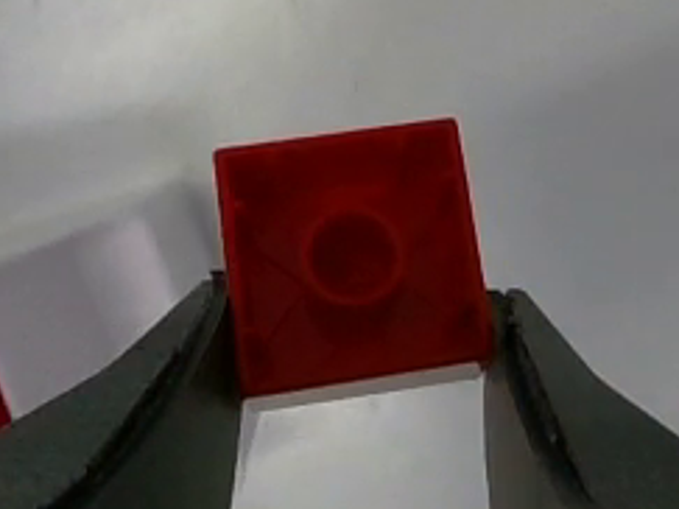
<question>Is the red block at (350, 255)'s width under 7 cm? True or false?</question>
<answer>True.</answer>
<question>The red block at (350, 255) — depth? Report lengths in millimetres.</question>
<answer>137 mm.</answer>
